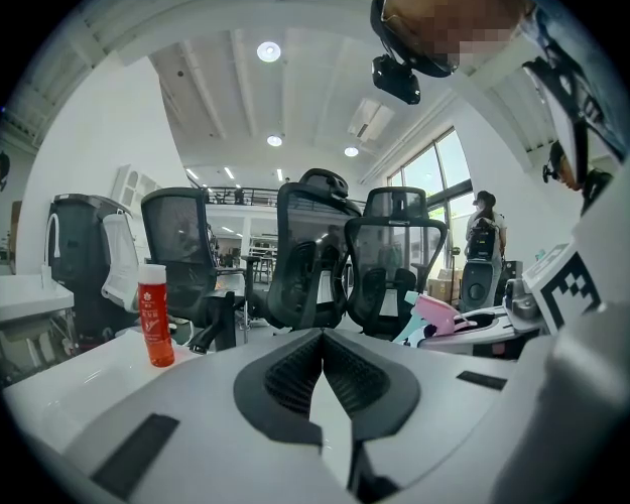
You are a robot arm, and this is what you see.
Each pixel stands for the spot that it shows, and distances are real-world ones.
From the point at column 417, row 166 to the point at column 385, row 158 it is 1.05 metres.
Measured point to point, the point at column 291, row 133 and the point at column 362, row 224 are 5.77 metres apart.
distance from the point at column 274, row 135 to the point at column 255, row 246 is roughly 3.81 metres
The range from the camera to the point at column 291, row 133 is 4.63 metres.
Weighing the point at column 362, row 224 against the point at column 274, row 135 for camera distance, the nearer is the point at column 362, row 224.
